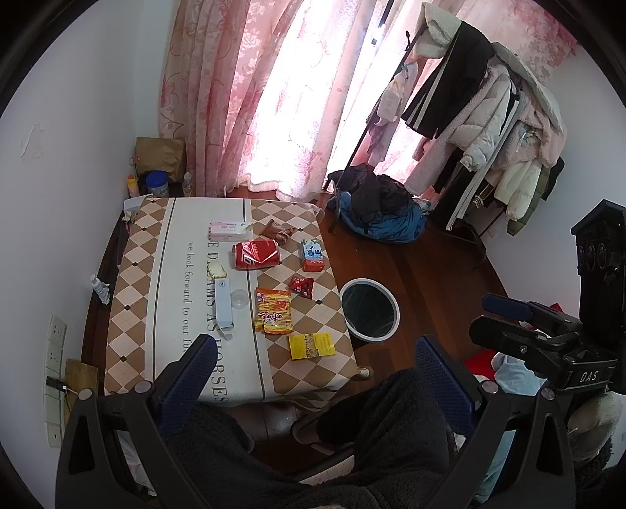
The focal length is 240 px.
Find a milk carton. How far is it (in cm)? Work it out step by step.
Pixel: (313, 255)
Endpoints: (310, 239), (314, 272)
Apparent size = sqrt((314 - 310)^2 + (272 - 239)^2) = 33 px
Real size ≈ 8.9 cm
Distance = focal length * real size / apparent size = 240 * 8.9 / 33 = 64.7 cm
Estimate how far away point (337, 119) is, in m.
1.022
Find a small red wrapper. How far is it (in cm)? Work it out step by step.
Pixel: (302, 287)
Endpoints: (288, 286), (312, 288)
Apparent size = sqrt((312 - 288)^2 + (288 - 286)^2) = 24 px
Real size ≈ 5.7 cm
Distance = focal length * real size / apparent size = 240 * 5.7 / 24 = 57.0 cm
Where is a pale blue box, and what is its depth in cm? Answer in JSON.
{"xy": [224, 305], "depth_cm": 45.7}
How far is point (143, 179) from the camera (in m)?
0.963
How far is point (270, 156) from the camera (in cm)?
120.6
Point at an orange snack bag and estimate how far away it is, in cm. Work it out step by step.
Pixel: (273, 310)
Endpoints: (257, 311), (291, 311)
Apparent size = 291 - 257 = 34 px
Real size ≈ 7.2 cm
Distance = focal length * real size / apparent size = 240 * 7.2 / 34 = 50.8 cm
